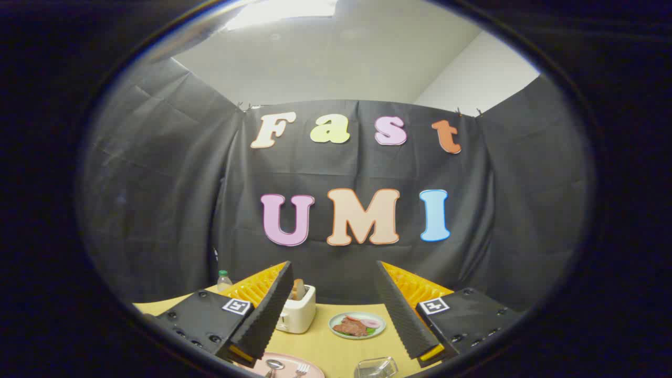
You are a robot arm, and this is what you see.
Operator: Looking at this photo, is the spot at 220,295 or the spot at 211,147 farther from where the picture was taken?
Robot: The spot at 211,147
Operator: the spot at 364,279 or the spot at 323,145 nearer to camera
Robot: The spot at 364,279
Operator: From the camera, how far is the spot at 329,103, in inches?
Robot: 39.9 inches
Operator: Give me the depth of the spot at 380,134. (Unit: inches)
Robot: 36.2 inches
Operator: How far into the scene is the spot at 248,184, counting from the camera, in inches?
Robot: 34.9 inches
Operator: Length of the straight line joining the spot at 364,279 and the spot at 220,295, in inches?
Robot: 31.2 inches
